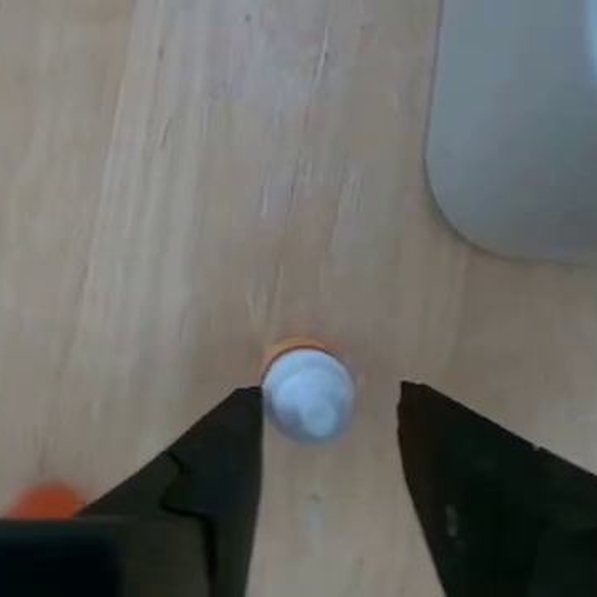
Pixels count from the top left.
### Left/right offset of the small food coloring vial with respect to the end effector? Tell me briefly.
About 5 millimetres to the left, I think.

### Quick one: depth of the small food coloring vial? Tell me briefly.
Approximately 93 millimetres.

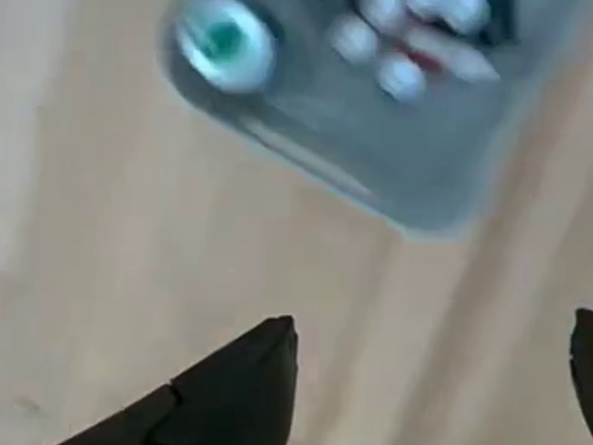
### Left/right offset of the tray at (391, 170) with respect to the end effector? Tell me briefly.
About 4 millimetres to the left, I think.

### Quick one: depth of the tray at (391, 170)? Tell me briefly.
Approximately 295 millimetres.

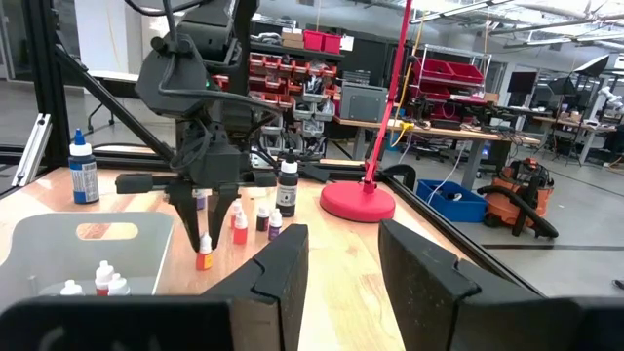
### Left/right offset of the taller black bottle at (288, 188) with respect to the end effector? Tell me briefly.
About 54 millimetres to the left, I think.

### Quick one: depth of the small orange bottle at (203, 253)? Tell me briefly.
Approximately 380 millimetres.

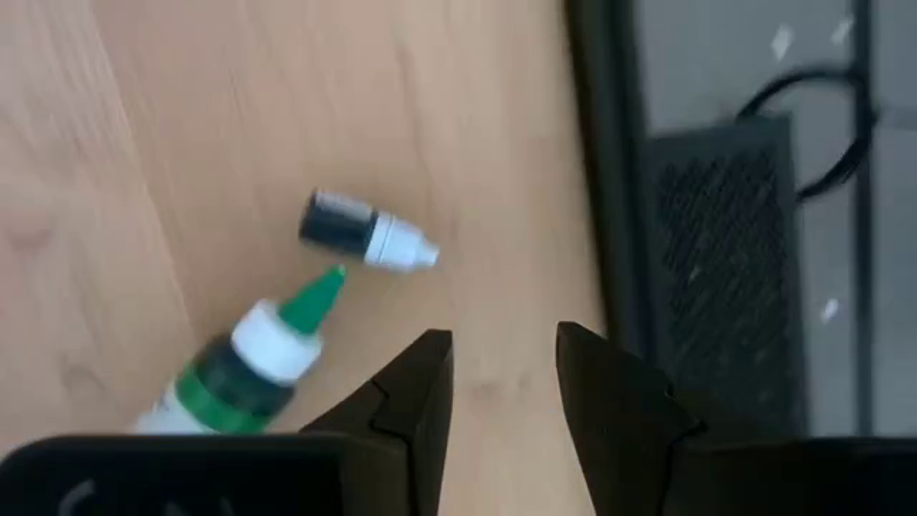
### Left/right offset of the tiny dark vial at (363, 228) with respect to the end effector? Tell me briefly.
About 42 millimetres to the left, I think.

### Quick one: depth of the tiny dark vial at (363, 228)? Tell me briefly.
Approximately 148 millimetres.

